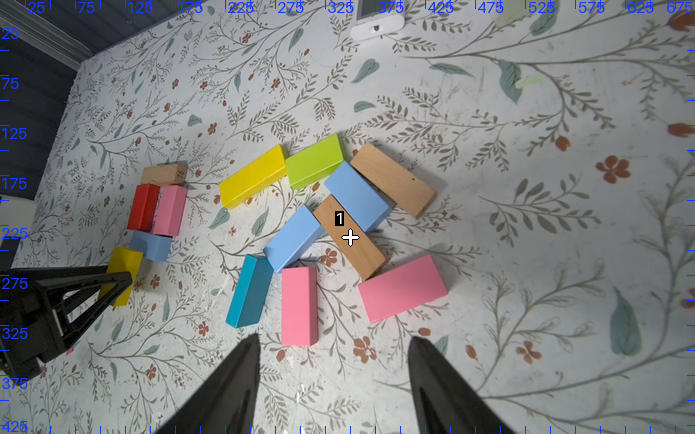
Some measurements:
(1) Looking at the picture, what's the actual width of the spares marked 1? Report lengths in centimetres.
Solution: roughly 2.4 centimeters
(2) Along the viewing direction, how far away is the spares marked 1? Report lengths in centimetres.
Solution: roughly 20.9 centimeters
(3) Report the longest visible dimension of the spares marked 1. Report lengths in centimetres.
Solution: roughly 7.6 centimeters
